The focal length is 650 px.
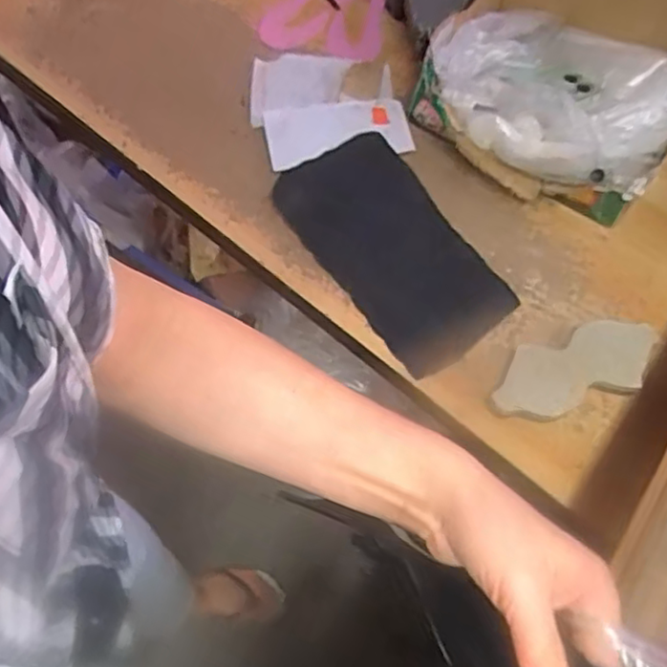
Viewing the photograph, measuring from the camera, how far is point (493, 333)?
0.725 metres

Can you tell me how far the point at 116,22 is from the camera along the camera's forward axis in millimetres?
995

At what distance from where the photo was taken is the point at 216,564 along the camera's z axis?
126.6 centimetres

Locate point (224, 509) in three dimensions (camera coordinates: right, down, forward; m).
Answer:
(-0.224, 0.361, 1.308)

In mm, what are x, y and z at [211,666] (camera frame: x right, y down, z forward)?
(-220, 601, 1135)

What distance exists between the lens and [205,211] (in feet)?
2.593

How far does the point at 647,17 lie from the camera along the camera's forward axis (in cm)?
84.4

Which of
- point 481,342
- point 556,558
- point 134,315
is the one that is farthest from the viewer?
point 481,342

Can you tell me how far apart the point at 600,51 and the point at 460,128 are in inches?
8.64

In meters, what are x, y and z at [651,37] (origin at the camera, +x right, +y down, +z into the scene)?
(0.396, -0.368, 0.865)

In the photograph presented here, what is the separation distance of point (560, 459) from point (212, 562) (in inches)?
32.84

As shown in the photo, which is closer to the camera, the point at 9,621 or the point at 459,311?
the point at 9,621

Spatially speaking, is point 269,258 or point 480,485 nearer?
point 480,485

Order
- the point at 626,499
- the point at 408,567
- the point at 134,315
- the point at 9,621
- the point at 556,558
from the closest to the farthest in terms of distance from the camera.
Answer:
1. the point at 9,621
2. the point at 556,558
3. the point at 134,315
4. the point at 626,499
5. the point at 408,567

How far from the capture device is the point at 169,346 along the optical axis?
34.9 cm

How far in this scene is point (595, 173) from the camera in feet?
2.320

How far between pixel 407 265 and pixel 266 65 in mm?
388

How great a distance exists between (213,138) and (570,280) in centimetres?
48.4

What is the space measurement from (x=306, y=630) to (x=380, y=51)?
0.992m

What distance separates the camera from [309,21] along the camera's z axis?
1012 millimetres

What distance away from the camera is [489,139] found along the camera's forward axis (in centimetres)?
79.7

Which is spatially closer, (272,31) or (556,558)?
(556,558)

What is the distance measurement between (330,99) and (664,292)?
47.7 cm
